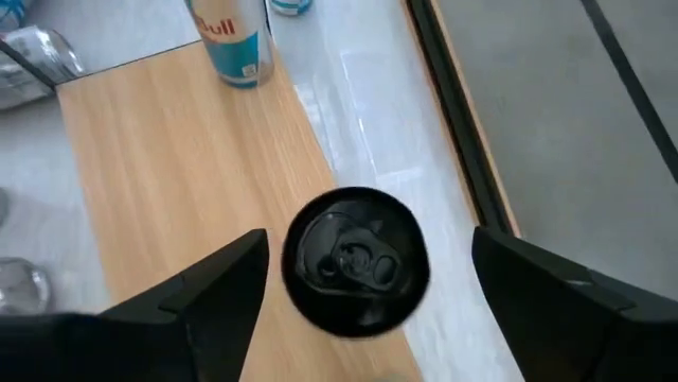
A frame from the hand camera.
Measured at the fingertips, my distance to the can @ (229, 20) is 197 millimetres.
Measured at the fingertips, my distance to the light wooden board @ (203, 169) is 223 millimetres.
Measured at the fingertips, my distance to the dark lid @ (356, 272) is 13 millimetres.
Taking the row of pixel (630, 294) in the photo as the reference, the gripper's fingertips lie above it.
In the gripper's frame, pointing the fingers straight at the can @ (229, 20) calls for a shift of 82 millimetres to the left and 82 millimetres up.
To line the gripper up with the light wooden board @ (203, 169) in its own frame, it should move 123 millimetres to the left and 29 millimetres down.
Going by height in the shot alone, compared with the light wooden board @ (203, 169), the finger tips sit lower.
